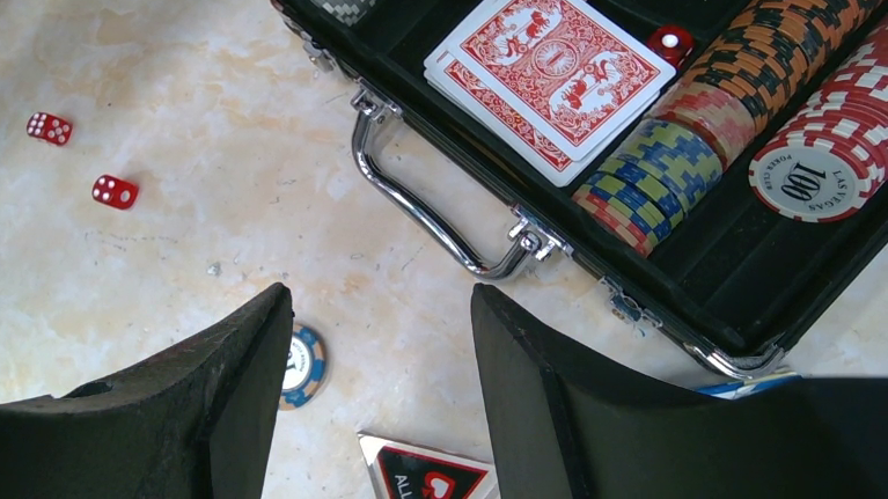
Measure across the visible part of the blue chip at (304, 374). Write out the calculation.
Actual size ≈ 3.8 cm
Edges: (298, 406), (313, 330)
Size in the image = sqrt((313 - 298)^2 + (406 - 330)^2) = 77 px
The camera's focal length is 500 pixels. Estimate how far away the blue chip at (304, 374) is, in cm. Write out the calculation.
Distance from the camera = focal length * actual size / size in the image = 500 * 3.8 / 77 = 24.7 cm
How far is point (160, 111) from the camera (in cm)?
32.3
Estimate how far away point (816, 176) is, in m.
0.193
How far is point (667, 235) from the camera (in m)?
0.213
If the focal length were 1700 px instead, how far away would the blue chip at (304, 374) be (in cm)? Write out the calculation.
Distance from the camera = focal length * actual size / size in the image = 1700 * 3.8 / 77 = 83.9 cm
